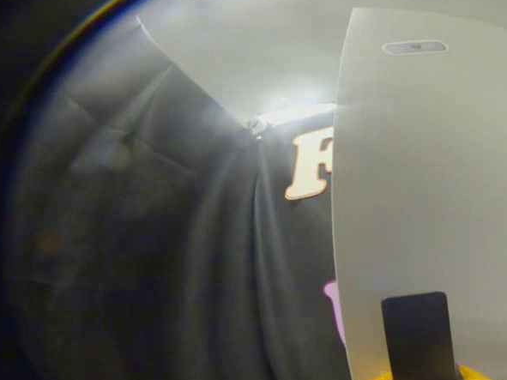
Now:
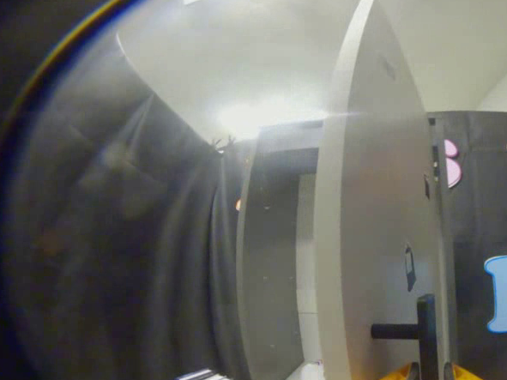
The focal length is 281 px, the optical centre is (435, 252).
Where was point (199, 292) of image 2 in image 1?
[248, 299]
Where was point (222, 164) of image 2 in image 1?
[261, 147]
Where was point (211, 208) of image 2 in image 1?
[253, 196]
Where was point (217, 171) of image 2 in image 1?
[256, 155]
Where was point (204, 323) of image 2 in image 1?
[257, 337]
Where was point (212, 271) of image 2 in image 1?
[263, 273]
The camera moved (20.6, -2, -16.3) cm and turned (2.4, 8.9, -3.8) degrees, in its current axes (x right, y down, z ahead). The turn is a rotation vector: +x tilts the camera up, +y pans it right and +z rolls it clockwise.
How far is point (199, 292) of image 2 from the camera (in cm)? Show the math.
Match in image 1: (248, 299)
Lens distortion: too large to triangulate
Estimated depth ≈ 80.7 cm
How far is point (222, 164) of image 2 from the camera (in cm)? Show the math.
Match in image 1: (261, 147)
Lens distortion: too large to triangulate
Estimated depth ≈ 95.0 cm
